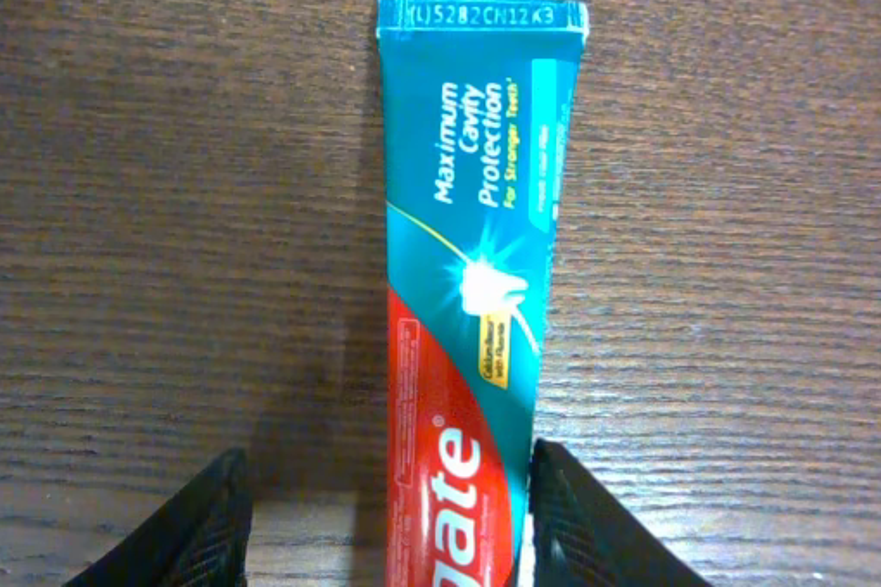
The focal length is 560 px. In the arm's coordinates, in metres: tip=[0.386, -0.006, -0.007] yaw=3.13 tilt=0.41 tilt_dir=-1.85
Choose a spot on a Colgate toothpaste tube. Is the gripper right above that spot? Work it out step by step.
Colgate toothpaste tube: pixel (482, 50)
Where the gripper would land: (363, 467)
Error right in the picture ≈ 0.017 m
Error up in the picture ≈ 0.070 m
Picture right, in the arm's axes = (cos(yaw), sin(yaw)) = (cos(3.13), sin(3.13)) = (-1.000, 0.012)
Picture up, in the arm's axes = (-sin(yaw), cos(yaw)) = (-0.012, -1.000)
Move = error right × picture right + error up × picture up = 0.017 × (-1.000, 0.012) + 0.070 × (-0.012, -1.000) = (-0.018, -0.070) m
Target = tip + move = (0.386, -0.006) + (-0.018, -0.070) = (0.368, -0.076) m
Distance to move = √((-0.018)² + (-0.070)²) = 0.072 m
Lined up (within 0.02 m)? 0.072 ≥ 0.02, so no
